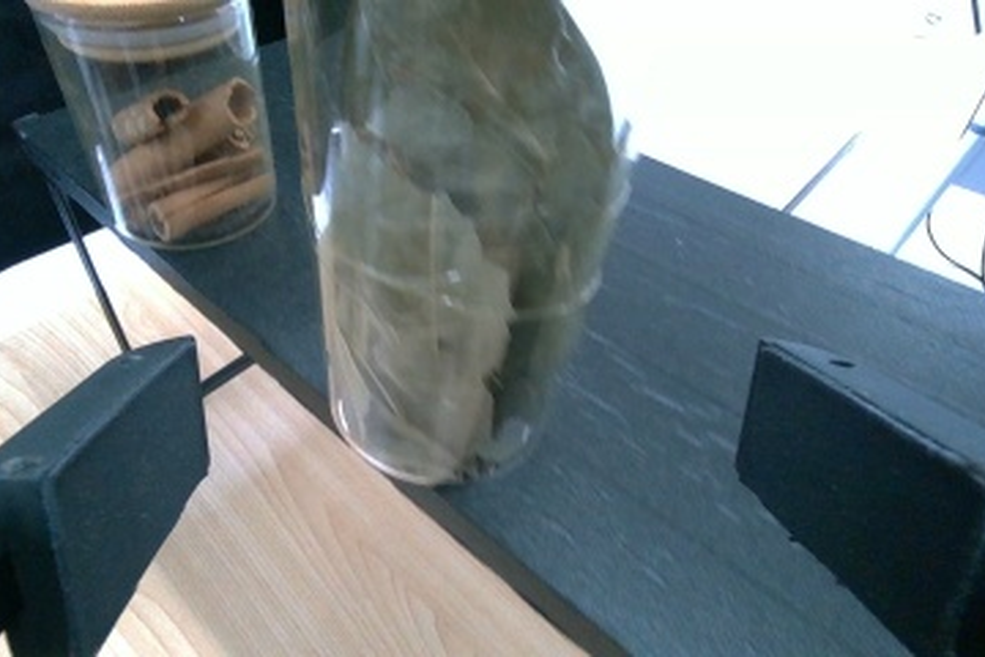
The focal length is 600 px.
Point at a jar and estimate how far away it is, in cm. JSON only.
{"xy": [154, 58], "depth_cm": 17.4}
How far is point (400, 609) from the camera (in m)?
0.338
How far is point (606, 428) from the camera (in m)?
0.168
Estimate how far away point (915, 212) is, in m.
1.410
